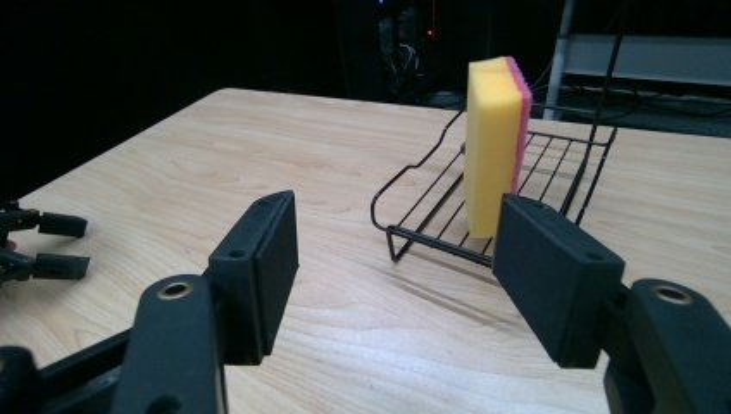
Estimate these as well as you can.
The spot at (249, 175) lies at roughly four hundred seventy-two millimetres from the camera.
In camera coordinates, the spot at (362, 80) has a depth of one thousand four hundred thirty-one millimetres.
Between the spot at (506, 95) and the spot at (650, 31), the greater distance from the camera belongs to the spot at (650, 31).
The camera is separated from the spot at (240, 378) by two hundred sixty millimetres.
